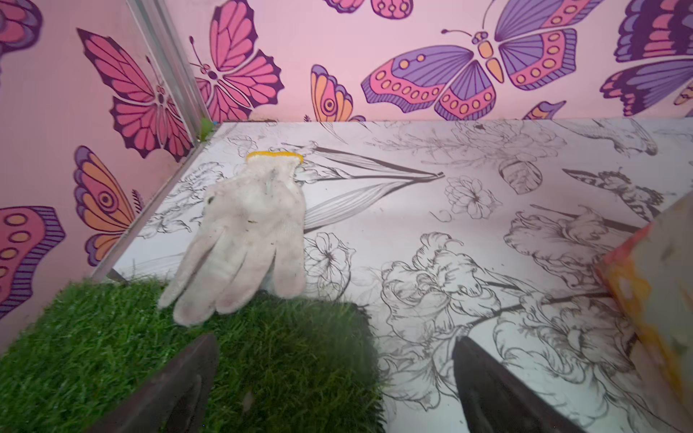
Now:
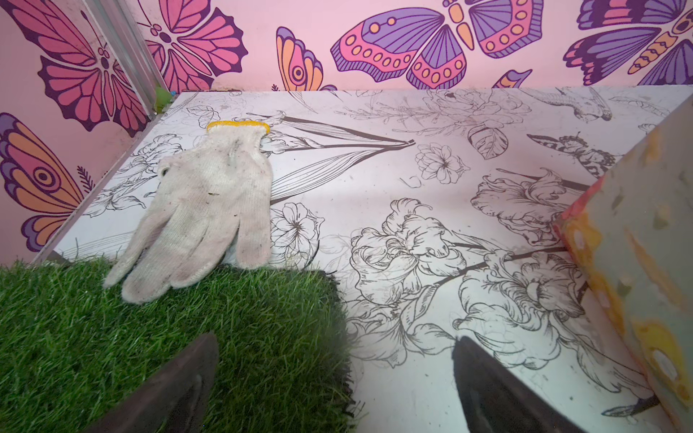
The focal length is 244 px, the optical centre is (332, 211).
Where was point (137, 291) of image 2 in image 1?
[186, 314]
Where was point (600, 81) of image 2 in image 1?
[642, 111]
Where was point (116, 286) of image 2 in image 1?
[168, 307]
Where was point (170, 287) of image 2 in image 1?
[215, 312]
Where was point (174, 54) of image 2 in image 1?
[219, 89]
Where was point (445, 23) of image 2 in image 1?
[474, 58]
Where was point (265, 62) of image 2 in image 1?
[299, 95]
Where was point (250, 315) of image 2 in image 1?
[287, 345]
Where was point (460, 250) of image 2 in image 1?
[493, 290]
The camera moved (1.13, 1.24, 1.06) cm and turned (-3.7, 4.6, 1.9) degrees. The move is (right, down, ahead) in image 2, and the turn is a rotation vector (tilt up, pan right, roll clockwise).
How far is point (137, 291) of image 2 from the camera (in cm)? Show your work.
Match in image 1: (186, 314)
Lens distortion: small
Without the rotation = (186, 314) rotated by (3.7, -4.6, -1.9) degrees = (166, 306)
Shift in x = 166 - 137 = 29 px
Pixels from centre = 166 - 332 = -166 px
Depth = (focal length * move right - pixels from centre * move ahead) / shift = (244 * 1.13 - (-166) * 1.06) / 29 = (275.72 - (-175.96)) / 29 = 451.68 / 29 = 15.6 cm
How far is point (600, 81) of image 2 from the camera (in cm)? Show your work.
Match in image 1: (642, 111)
Lens distortion: small, but non-square pixels can throw off triangulation
Depth by eye: about 40.6 cm
